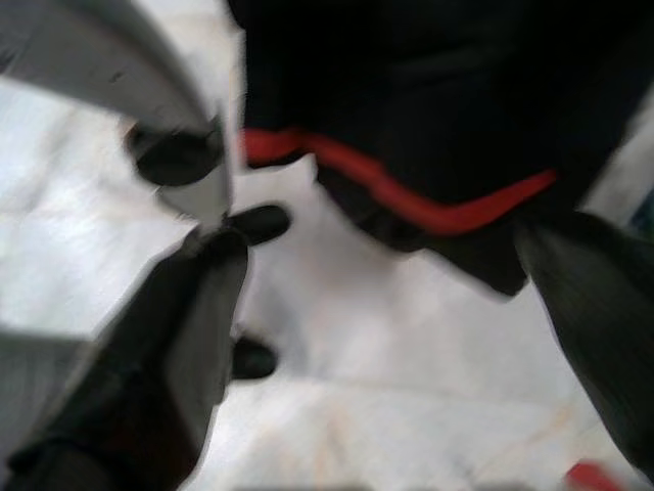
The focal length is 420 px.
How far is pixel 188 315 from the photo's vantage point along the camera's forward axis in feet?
0.215

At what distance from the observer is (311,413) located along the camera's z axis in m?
0.642

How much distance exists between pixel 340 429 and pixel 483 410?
0.744 feet

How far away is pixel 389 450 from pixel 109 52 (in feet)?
2.077

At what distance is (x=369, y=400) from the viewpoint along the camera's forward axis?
25.55 inches

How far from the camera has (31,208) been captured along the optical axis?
734 millimetres

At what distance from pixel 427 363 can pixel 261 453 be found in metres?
0.296

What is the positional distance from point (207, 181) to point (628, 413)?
38.3cm

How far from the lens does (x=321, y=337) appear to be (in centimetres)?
66.4

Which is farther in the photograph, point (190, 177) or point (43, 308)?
point (43, 308)

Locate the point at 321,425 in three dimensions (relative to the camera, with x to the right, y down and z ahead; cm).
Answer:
(-1.0, 29.0, 63.9)

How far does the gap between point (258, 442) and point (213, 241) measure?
0.640 metres

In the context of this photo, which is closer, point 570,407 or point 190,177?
point 190,177

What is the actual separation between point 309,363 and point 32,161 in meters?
0.627

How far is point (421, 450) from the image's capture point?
2.091 ft

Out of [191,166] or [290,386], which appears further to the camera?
[290,386]

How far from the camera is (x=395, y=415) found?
0.645 metres

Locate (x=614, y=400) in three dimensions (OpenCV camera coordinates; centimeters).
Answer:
(5.0, 2.8, 7.1)

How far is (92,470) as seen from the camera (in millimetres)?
57

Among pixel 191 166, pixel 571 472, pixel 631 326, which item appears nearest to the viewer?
pixel 631 326

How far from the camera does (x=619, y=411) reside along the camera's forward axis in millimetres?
70

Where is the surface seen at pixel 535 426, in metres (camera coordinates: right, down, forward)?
(0.325, 0.291, 0.636)

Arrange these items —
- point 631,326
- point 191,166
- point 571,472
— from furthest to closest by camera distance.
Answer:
1. point 571,472
2. point 191,166
3. point 631,326
